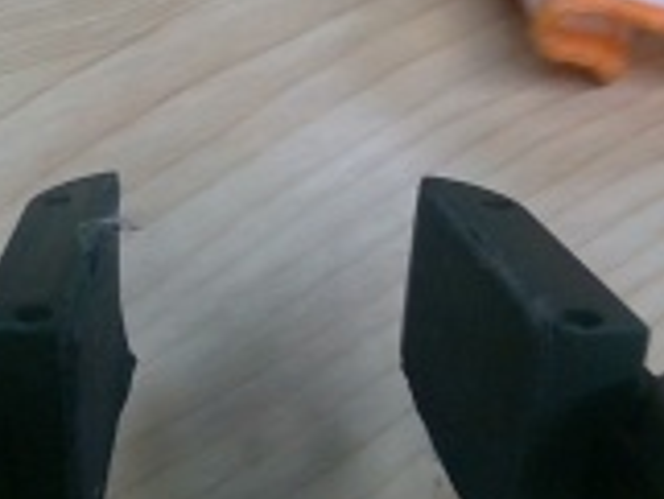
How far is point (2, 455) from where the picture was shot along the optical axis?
0.073 m

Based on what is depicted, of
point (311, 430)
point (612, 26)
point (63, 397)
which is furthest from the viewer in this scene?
point (612, 26)

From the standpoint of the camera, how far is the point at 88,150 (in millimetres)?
136

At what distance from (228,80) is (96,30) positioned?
0.025m

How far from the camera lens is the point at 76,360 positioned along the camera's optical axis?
0.243 ft

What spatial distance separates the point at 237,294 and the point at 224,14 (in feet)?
0.177

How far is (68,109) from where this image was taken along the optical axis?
13.9 centimetres

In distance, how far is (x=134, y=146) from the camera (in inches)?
5.42

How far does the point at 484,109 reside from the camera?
15.2 cm

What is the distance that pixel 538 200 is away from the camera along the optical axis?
14.5 cm

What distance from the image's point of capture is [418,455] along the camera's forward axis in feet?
0.400

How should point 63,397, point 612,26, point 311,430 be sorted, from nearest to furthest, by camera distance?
point 63,397
point 311,430
point 612,26

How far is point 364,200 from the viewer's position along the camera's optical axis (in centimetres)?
14.0

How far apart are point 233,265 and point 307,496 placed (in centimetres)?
3.4

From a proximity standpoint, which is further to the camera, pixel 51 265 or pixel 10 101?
pixel 10 101

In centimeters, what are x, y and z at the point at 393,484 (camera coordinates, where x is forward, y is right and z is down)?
(11.9, 0.7, 3.0)

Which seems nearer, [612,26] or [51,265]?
[51,265]

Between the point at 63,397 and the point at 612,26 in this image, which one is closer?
the point at 63,397

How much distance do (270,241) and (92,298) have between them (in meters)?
0.053

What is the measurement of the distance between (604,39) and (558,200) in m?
0.028

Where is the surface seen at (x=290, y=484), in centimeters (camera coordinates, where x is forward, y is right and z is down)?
(11.7, -0.6, 3.0)

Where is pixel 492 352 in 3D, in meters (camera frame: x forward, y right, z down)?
(0.084, 0.014, 0.009)

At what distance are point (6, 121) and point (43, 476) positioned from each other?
7.9 centimetres
